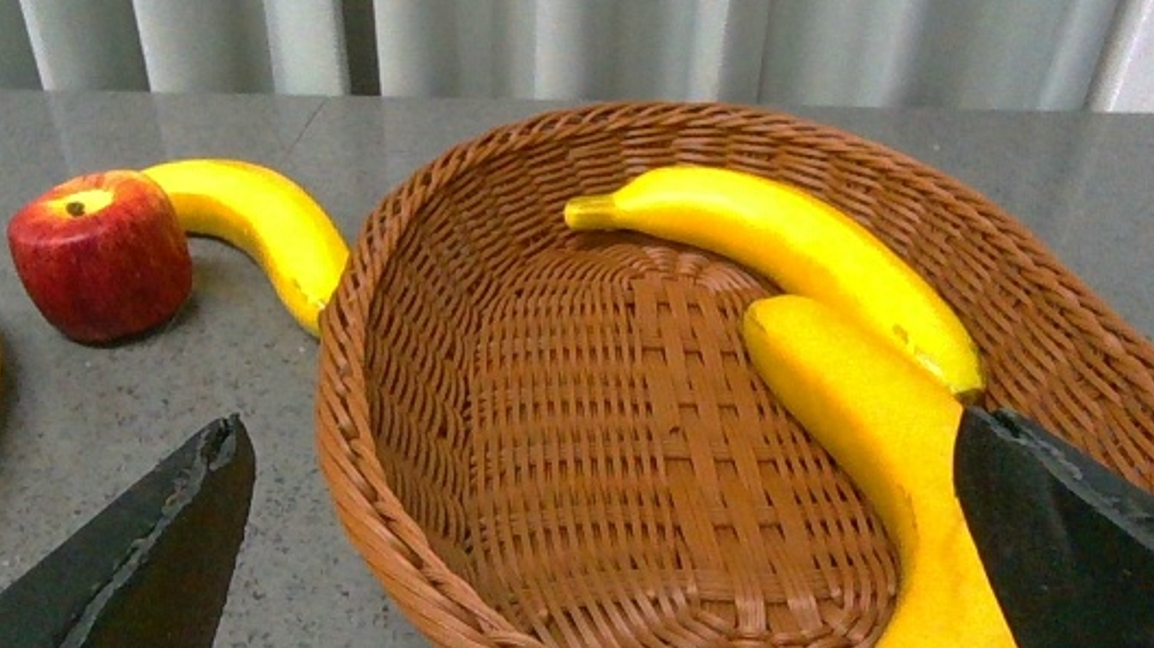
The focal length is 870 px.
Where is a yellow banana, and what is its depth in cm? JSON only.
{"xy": [764, 223], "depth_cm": 38.1}
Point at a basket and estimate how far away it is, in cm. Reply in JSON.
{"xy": [572, 481], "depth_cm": 29.3}
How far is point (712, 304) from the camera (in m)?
0.384
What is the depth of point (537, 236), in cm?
41.6
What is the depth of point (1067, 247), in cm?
44.9
